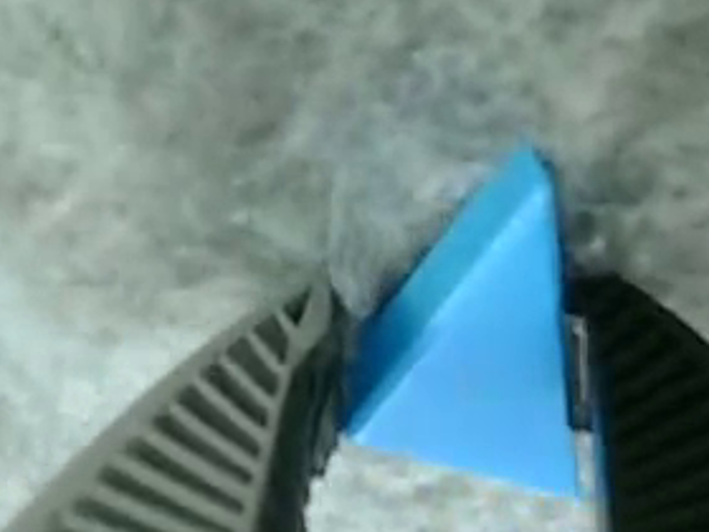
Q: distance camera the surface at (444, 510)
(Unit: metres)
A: 0.136 metres
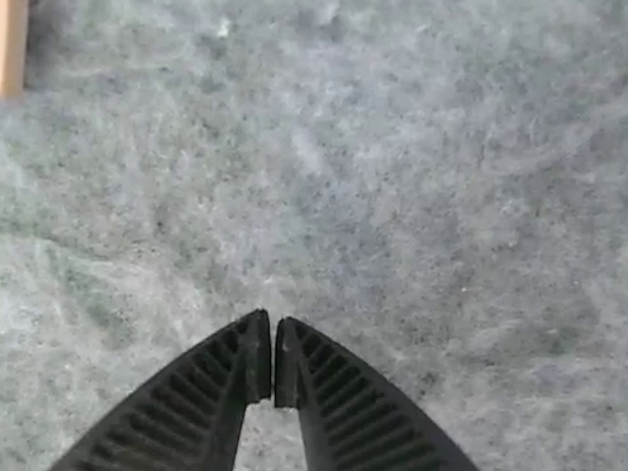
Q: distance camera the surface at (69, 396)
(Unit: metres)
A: 0.141 metres
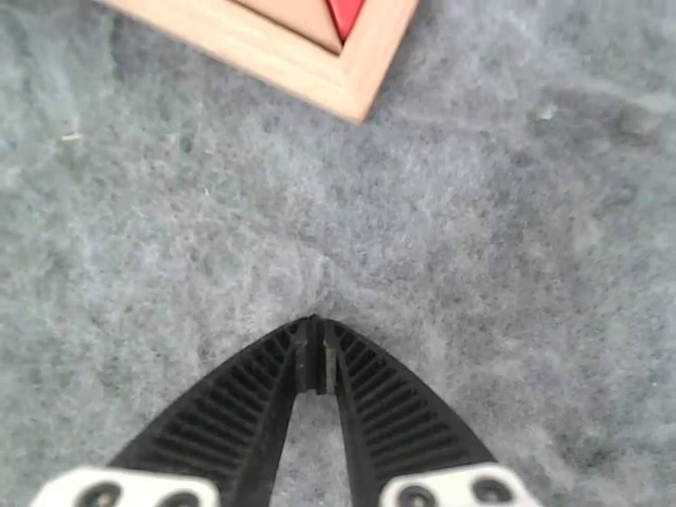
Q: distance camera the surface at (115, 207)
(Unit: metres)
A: 0.108 metres
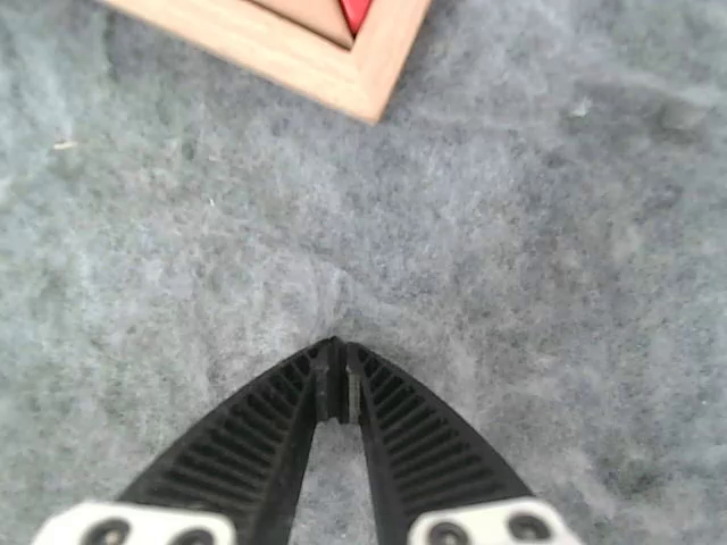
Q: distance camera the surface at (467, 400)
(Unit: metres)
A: 0.125 metres
